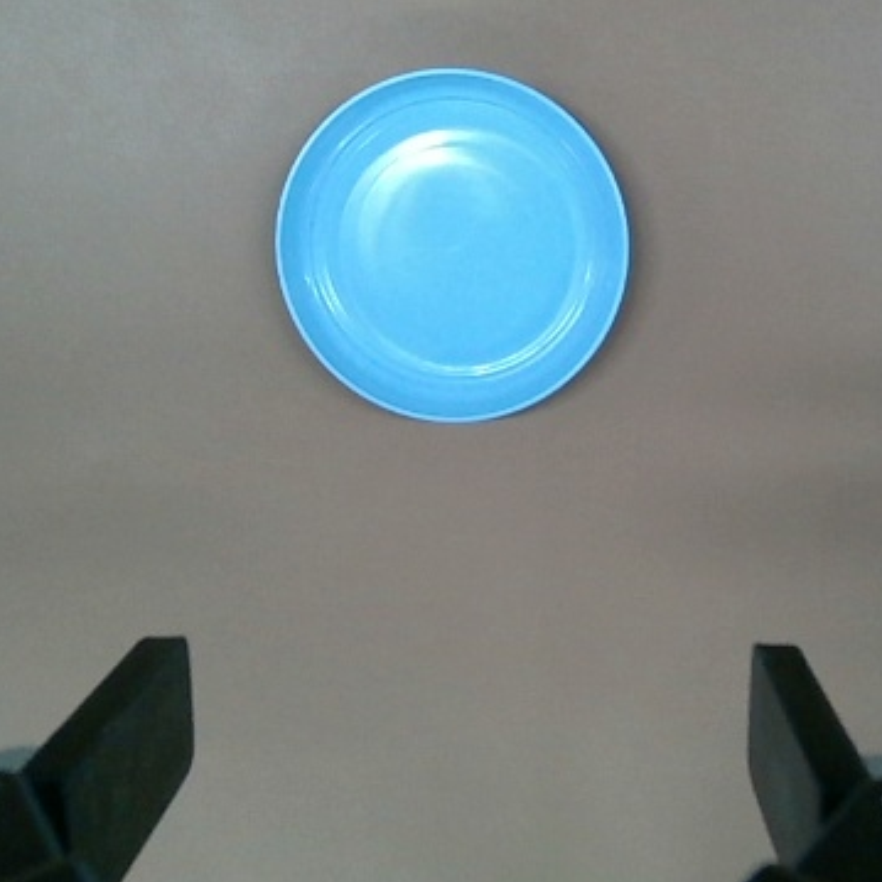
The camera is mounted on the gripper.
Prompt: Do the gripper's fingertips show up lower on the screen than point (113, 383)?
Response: Yes.

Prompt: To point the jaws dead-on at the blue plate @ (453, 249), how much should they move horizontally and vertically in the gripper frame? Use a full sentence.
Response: To center the blue plate @ (453, 249) on the tool axis, the gripper moves 3.6 cm left and 5.3 cm up.

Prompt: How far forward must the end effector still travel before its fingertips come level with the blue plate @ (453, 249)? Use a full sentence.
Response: To be level with the blue plate @ (453, 249), the gripper must still advance 39.2 cm.

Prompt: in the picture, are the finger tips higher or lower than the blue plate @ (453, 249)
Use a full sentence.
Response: In the picture, the finger tips appear lower than the blue plate @ (453, 249).

